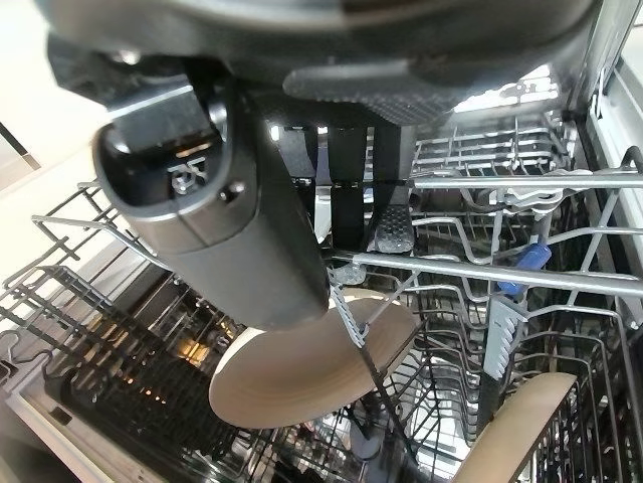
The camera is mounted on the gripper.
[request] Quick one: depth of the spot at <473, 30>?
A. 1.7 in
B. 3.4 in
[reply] A. 1.7 in
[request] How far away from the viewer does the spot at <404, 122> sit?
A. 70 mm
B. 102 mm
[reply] A. 70 mm
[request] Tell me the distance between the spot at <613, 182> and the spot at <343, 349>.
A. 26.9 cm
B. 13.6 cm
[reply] A. 26.9 cm
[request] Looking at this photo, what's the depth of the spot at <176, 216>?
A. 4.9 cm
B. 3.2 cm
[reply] A. 4.9 cm
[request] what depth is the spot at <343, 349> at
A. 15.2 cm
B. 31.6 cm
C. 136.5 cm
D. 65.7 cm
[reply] B. 31.6 cm
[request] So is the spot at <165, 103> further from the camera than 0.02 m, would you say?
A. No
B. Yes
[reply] B. Yes
